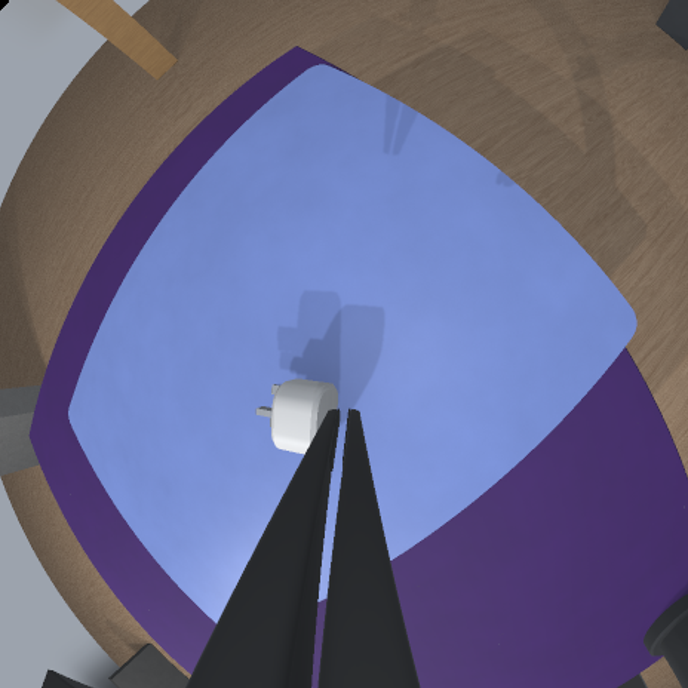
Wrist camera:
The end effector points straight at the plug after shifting 3.1 cm to the left and 3.7 cm down.
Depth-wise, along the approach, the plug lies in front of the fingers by 5.0 cm.
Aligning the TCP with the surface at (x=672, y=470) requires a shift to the right.
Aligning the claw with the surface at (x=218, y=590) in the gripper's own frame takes 15.1 cm to the left and 25.6 cm down.
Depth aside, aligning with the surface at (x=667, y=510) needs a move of 25.6 cm to the right and 12.9 cm down.
